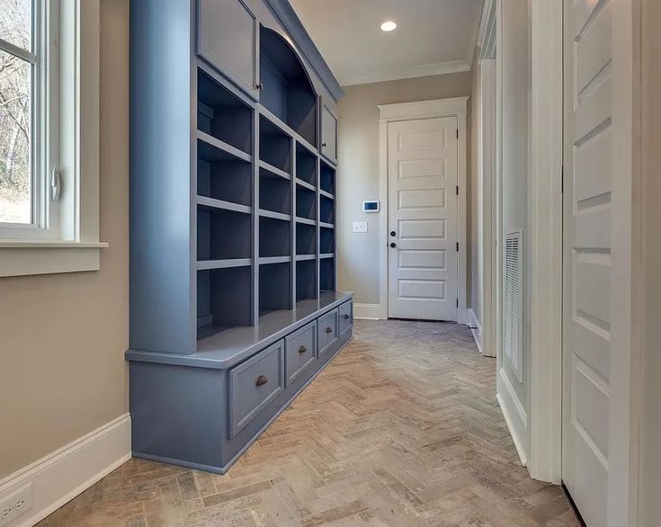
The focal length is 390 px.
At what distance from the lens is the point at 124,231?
1.60 metres

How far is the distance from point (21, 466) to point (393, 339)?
2874mm

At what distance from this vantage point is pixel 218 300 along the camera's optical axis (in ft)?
7.10

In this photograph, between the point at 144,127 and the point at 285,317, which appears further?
the point at 285,317

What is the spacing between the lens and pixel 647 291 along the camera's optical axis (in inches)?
31.2

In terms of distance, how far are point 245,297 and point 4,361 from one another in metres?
1.08

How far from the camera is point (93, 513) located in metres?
1.25

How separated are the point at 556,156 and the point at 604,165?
1.20 feet

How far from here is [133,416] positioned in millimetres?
1603

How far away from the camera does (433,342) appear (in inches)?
139

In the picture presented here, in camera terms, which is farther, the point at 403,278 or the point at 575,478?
the point at 403,278

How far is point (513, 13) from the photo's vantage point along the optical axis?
183cm

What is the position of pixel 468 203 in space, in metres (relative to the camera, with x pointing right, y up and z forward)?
(1.51, 0.66, 4.34)

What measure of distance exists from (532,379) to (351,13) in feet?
10.5

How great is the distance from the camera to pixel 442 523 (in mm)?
1213

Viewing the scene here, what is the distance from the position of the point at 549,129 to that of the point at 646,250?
781 millimetres

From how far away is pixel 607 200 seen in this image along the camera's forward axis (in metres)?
1.07

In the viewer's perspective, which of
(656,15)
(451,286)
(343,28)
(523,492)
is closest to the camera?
(656,15)

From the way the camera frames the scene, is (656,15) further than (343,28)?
No

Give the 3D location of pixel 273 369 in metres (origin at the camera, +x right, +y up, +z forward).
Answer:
(-0.28, -0.52, 1.93)

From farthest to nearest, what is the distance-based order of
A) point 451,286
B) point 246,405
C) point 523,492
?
point 451,286, point 246,405, point 523,492

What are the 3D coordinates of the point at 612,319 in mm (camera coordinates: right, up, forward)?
(660, -131, 922)

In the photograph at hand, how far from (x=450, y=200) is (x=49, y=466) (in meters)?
4.07
